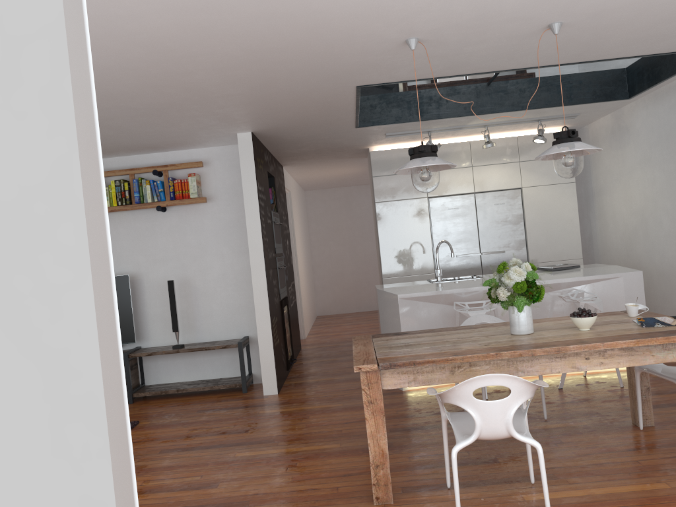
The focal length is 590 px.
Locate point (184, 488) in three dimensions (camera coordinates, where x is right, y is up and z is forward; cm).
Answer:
(-92, -140, 350)

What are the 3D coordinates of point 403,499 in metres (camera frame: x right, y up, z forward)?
(0.34, -1.28, 3.05)

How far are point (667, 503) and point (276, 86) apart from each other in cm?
335

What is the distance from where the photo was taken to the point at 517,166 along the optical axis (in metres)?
6.99

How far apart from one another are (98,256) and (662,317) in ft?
10.4

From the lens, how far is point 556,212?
22.9ft

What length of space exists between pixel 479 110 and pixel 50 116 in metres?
5.18

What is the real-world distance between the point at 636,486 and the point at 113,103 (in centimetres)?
398

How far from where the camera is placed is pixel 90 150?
1167 mm

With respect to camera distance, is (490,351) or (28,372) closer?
(28,372)

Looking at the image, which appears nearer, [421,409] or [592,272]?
[421,409]

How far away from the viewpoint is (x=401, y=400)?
16.2ft

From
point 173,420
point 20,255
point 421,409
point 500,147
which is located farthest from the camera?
point 500,147

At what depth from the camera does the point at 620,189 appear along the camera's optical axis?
6405mm

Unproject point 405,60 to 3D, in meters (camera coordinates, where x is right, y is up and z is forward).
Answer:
(0.44, 1.26, 3.81)

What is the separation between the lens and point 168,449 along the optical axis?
4.24 meters

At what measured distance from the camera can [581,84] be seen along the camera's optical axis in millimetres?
5750

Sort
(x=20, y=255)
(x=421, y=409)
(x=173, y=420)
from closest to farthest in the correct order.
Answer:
(x=20, y=255), (x=421, y=409), (x=173, y=420)

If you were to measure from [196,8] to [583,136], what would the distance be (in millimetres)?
5859

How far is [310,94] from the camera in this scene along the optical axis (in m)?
4.40

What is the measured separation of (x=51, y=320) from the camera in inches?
44.0

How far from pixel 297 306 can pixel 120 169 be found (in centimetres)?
359

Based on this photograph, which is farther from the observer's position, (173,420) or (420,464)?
(173,420)
